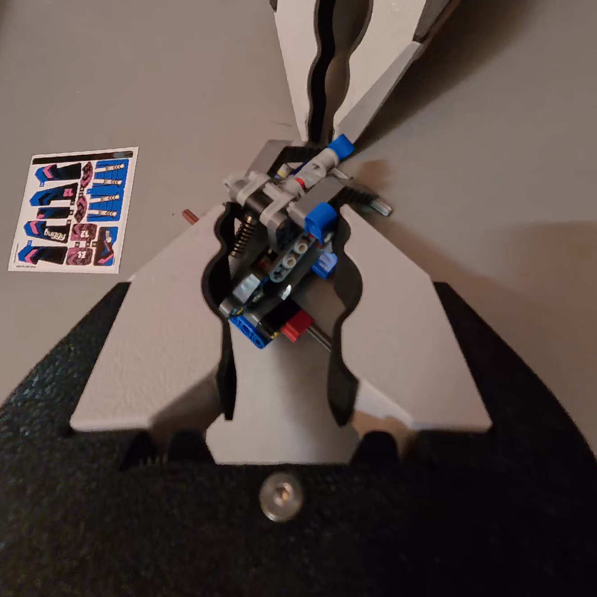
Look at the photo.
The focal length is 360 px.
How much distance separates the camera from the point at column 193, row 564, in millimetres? Roughly 49 millimeters.
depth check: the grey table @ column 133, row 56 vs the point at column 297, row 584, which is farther The grey table @ column 133, row 56.
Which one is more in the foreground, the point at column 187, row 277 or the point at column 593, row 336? The point at column 187, row 277.
